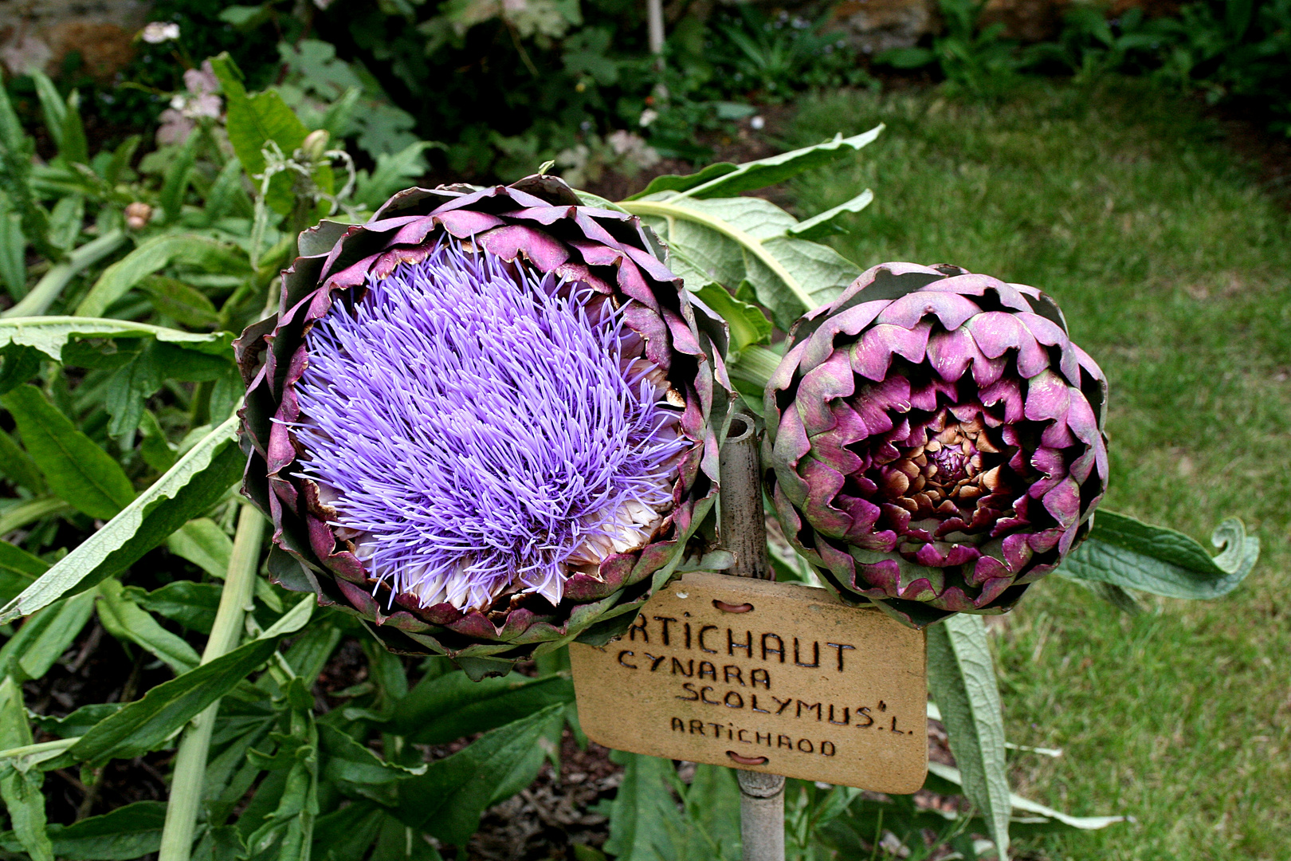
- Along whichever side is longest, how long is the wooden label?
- approximately 0.101 m
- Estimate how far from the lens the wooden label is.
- approximately 0.432 m
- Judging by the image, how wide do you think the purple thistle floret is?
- approximately 0.100 m
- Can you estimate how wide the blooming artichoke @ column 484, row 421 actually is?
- approximately 0.130 m
